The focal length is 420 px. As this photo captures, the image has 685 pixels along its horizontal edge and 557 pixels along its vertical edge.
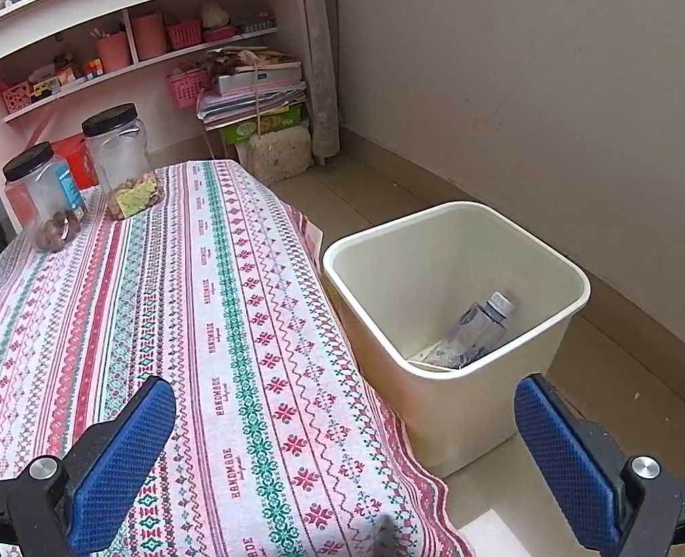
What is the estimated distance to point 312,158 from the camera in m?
1.271

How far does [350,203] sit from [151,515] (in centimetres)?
93.9

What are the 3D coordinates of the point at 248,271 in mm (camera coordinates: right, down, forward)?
(-103, -8, 449)

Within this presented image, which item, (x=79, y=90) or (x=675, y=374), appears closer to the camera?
(x=675, y=374)

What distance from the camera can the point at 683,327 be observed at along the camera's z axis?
1.554ft

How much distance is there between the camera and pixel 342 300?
1.360ft

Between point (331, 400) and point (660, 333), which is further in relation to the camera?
point (660, 333)

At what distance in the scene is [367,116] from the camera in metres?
1.156

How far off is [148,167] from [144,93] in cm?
88.5

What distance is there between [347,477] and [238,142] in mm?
1086

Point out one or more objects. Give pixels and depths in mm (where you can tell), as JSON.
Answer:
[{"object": "crushed clear plastic bottle", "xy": [480, 328]}, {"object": "cream waste bin", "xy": [490, 419], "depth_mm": 421}]

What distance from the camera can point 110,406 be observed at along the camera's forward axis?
315 millimetres

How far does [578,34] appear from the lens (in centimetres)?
47.4

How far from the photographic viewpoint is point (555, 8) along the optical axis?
48.4cm

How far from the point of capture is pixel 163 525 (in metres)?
0.233

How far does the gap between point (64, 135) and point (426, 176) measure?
4.035ft

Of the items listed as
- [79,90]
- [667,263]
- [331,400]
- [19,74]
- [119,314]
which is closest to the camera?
[331,400]

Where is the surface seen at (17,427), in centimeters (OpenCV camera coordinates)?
(-31.6, 14.6, 29.4)
